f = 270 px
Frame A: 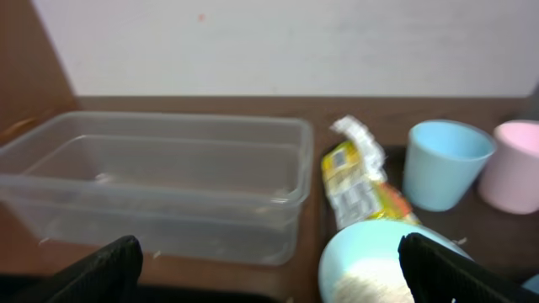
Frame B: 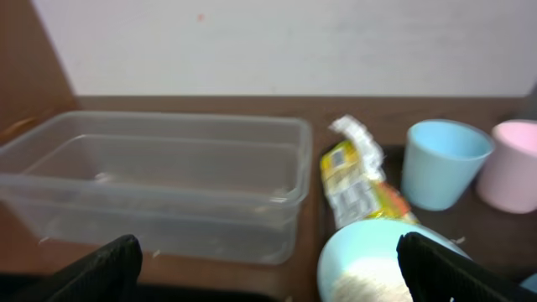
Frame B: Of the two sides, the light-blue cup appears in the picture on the right.
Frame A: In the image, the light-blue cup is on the right.
